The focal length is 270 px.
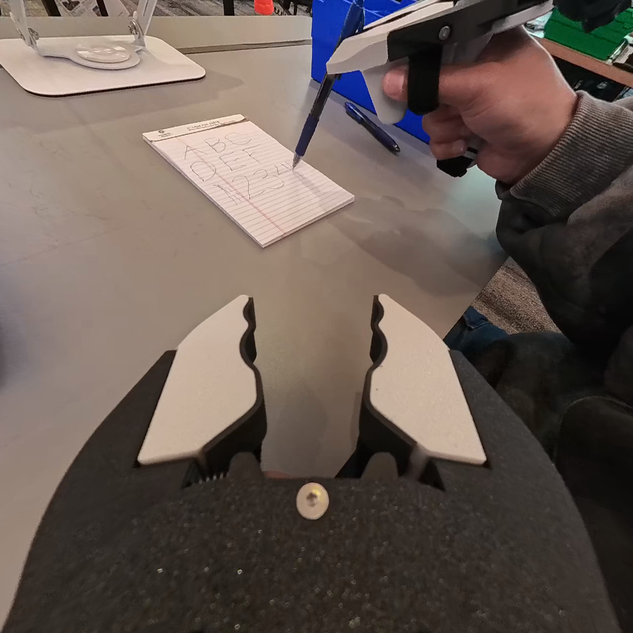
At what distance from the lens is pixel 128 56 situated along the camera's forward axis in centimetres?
36.9

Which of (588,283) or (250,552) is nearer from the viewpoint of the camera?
(250,552)

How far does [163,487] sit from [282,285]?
172 mm

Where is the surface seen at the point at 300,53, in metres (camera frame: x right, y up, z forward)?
(-0.031, 0.527, 0.531)

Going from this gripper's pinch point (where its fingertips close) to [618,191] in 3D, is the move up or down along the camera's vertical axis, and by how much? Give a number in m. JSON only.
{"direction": "up", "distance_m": 0.077}

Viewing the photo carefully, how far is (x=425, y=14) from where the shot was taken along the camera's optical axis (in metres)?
0.173

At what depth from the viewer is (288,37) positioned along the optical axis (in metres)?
0.576

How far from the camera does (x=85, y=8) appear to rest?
1.533 meters

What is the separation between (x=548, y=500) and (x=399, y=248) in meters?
0.238

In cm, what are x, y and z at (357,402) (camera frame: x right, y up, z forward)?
(2.7, -5.7, 17.5)

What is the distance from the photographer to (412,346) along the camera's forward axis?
92mm

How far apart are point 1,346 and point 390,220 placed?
320mm

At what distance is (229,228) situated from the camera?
241 mm

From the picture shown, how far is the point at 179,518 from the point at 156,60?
0.581 m

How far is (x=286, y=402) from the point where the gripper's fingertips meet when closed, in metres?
0.070

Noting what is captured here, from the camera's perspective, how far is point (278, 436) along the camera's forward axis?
15.6 centimetres

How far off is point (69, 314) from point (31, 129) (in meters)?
0.245

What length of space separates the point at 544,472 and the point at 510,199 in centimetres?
25.4

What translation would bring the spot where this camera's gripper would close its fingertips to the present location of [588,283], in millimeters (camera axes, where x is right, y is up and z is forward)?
(226, 17, 76)

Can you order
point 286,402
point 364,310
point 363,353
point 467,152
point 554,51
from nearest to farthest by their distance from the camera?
point 286,402, point 363,353, point 364,310, point 467,152, point 554,51

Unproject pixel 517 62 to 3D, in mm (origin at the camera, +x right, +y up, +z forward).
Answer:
(137, 173, 181)

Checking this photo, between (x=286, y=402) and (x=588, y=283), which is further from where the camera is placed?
(x=588, y=283)

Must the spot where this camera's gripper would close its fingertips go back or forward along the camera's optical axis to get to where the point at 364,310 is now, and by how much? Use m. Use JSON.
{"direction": "forward", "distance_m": 0.073}

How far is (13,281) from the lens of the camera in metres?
0.180

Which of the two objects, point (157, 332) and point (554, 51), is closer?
point (157, 332)

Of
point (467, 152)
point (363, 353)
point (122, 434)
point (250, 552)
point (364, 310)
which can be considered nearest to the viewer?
point (250, 552)

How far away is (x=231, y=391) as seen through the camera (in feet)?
0.247
